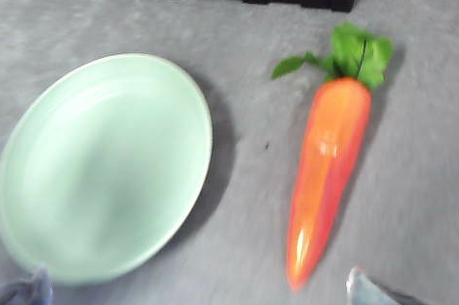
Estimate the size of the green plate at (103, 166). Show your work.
True span ≈ 19.9 cm
Edge pixels: (50, 273), (158, 58)
Span in the image = √((158 − 50)² + (273 − 58)²) = 241 px
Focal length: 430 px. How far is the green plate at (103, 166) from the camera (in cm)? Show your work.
Distance = focal length × true span ÷ span in the image = 430 × 19.9 ÷ 241 = 35.5 cm
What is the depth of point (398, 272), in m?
0.275
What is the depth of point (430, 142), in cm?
29.5
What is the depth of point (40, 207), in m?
0.389
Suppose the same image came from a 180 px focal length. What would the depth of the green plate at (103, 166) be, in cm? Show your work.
Distance = focal length × true span ÷ span in the image = 180 × 19.9 ÷ 241 = 14.9 cm
